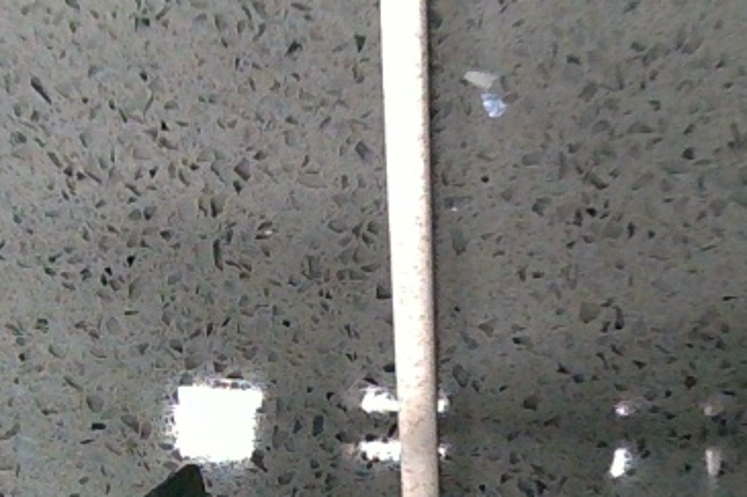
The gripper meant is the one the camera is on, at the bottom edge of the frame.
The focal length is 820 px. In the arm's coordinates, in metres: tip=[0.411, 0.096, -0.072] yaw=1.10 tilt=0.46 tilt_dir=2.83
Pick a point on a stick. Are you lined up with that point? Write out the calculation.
Stick: at (410, 297)
Spot straight below the gripper: (524, 440)
Gap right in the picture ~ -0.018 m
Gap up in the picture ~ 0.021 m
Picture right, in the arm's axes = (cos(yaw), sin(yaw)) = (cos(1.10), sin(1.10)) = (0.454, 0.891)
Picture up, in the arm's axes = (-sin(yaw), cos(yaw)) = (-0.891, 0.454)
Move = gap right * picture right + gap up * picture up = -0.018 * (0.454, 0.891) + 0.021 * (-0.891, 0.454) = (-0.027, -0.007) m
Goal = tip + move = (0.411, 0.096) + (-0.027, -0.007) = (0.384, 0.089) m
Distance to move = sqrt((-0.027)**2 + (-0.007)**2) = 0.028 m
Lined up (within 0.02 m)? 0.028 >= 0.02, so no
